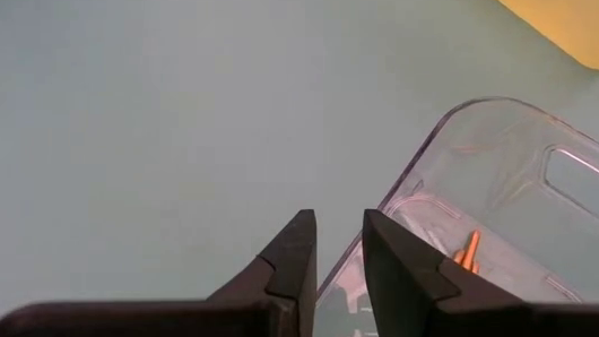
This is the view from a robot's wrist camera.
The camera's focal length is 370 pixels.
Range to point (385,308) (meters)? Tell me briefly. The range from the camera to point (385,308) is 0.087 m.
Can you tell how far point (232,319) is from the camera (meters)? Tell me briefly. In this image, the depth of point (232,319) is roughly 0.035 m.
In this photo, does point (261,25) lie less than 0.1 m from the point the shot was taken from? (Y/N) N
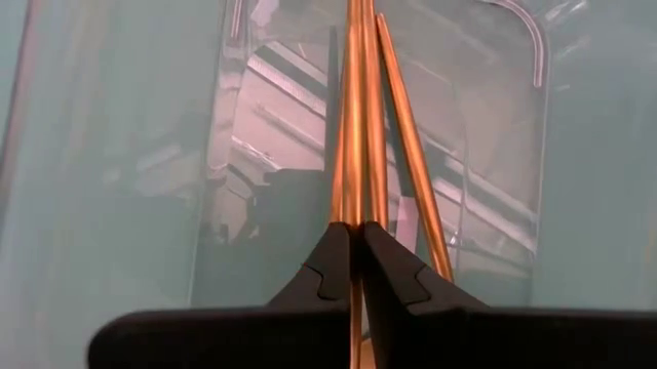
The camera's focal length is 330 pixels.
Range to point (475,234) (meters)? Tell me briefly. The range from the camera to point (475,234) is 0.147 m.
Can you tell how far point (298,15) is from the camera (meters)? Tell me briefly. In this image, the depth of point (298,15) is roughly 0.142 m.
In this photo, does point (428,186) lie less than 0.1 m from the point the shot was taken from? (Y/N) N
